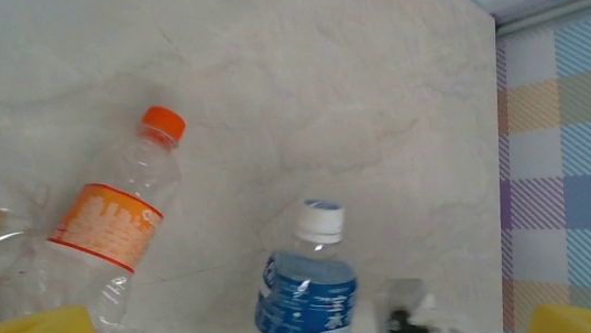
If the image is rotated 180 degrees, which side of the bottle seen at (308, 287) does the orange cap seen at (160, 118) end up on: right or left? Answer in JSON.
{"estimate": "right"}
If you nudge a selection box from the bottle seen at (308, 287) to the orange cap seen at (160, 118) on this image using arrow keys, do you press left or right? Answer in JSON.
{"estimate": "left"}
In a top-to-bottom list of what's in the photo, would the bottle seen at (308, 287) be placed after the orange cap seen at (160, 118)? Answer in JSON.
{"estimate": "yes"}
